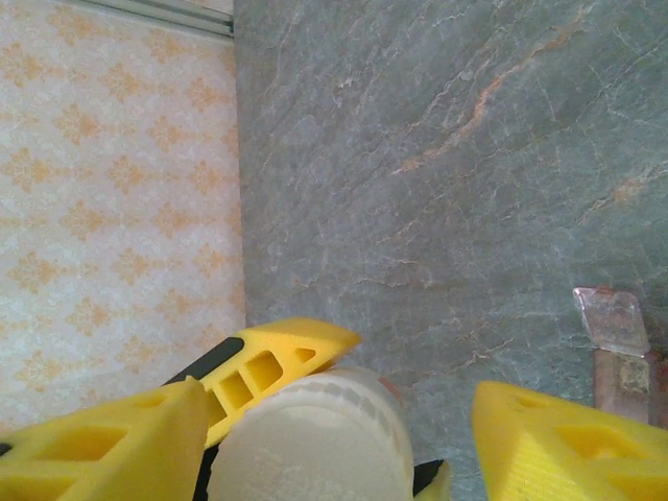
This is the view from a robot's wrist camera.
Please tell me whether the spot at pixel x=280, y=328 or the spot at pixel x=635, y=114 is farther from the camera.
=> spot at pixel x=635, y=114
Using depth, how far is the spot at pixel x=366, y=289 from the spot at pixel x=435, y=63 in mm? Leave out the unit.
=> 212
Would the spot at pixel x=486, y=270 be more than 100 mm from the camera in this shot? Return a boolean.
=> True
